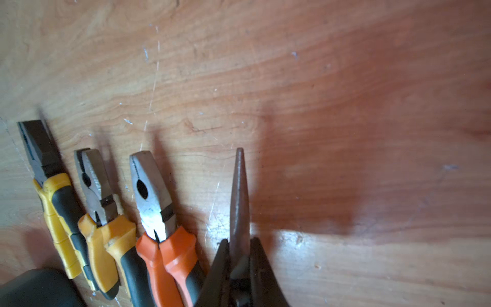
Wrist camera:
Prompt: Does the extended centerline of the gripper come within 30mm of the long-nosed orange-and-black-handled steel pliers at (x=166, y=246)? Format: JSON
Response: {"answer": false}

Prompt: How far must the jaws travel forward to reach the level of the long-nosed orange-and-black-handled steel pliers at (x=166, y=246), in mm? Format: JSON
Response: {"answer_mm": 14}

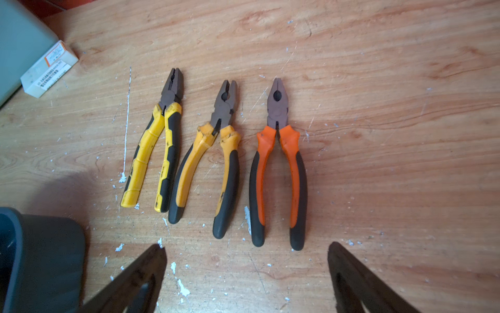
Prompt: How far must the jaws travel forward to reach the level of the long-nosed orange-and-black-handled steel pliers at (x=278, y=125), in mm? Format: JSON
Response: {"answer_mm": 119}

